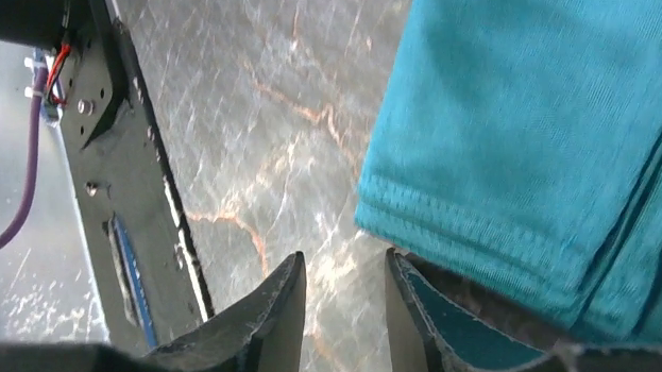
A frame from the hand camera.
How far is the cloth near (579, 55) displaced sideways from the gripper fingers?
5.7 cm to the right
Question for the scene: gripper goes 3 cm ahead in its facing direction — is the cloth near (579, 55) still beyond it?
No
